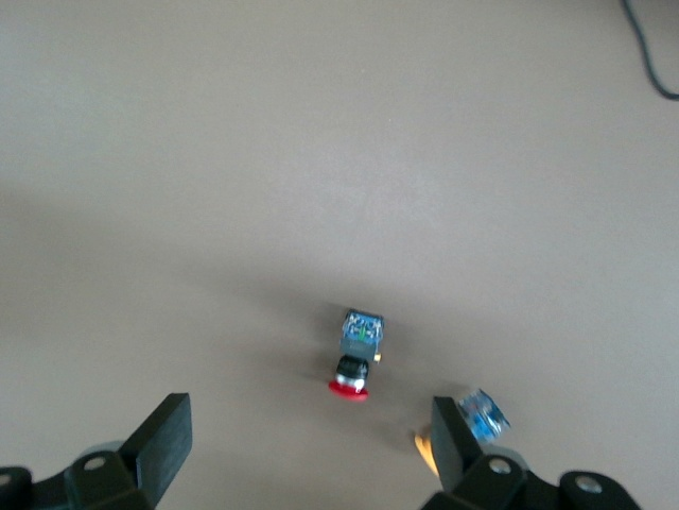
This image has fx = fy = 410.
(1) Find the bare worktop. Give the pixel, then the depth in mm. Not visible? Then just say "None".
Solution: x=319, y=139, 389 mm
